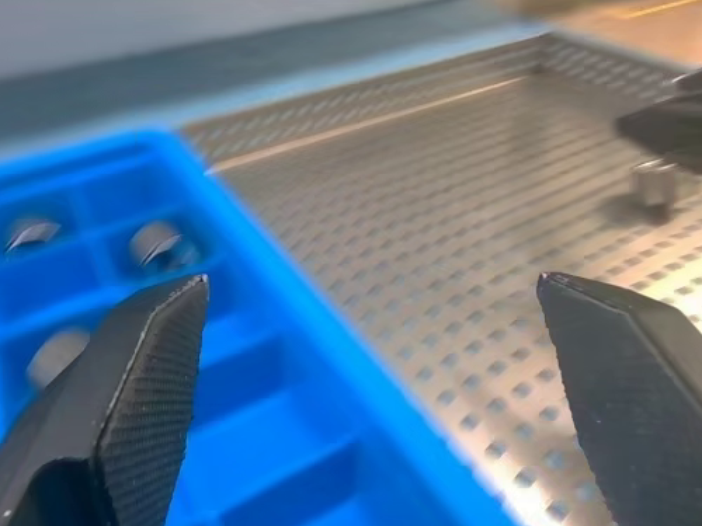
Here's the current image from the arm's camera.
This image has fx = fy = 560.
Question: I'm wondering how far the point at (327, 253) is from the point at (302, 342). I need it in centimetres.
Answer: Close to 12.6 cm.

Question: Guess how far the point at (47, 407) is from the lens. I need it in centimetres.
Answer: That's 6.4 cm.

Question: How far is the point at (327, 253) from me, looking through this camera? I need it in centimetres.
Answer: The depth is 33.2 cm.

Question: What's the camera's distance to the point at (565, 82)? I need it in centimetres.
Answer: That's 55.8 cm.

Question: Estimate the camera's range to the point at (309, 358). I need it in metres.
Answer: I'd estimate 0.210 m.

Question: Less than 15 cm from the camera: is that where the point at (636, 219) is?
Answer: no

